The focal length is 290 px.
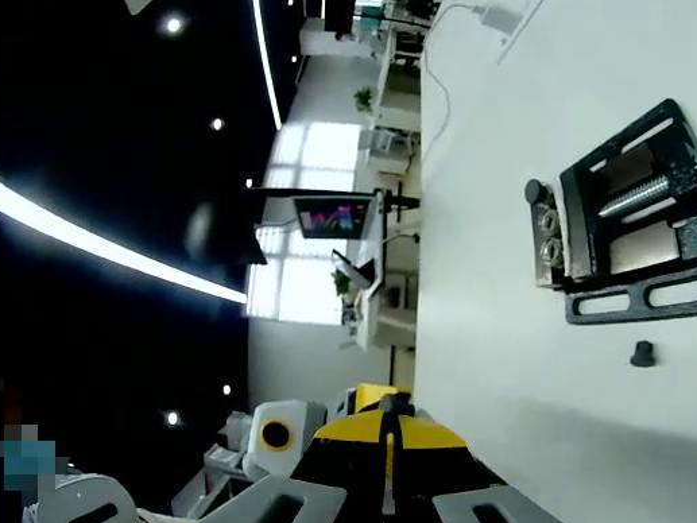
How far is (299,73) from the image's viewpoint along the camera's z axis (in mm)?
4462

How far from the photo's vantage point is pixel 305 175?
441.5 centimetres

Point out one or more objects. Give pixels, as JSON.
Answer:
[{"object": "vise", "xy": [637, 237]}, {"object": "loose stopper", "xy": [639, 352]}]

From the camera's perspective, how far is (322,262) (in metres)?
4.396

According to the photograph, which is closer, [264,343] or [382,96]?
[382,96]

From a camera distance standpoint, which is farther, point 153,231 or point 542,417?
point 153,231

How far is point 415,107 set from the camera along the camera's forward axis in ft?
10.467

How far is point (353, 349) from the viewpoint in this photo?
430.4 centimetres

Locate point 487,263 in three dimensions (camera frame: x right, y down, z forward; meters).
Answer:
(0.183, 0.001, 0.347)

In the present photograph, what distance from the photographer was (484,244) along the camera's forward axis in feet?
1.180

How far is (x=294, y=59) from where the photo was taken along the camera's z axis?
4108mm

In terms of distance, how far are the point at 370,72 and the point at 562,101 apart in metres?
5.448

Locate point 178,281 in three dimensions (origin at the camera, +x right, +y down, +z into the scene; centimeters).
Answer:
(-142.9, 14.3, 209.0)

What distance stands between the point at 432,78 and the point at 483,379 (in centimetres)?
80.9

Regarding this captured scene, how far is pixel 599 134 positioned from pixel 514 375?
0.827ft

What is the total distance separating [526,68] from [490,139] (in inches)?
5.08

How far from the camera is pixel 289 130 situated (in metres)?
4.470

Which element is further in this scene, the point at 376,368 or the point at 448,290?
the point at 376,368
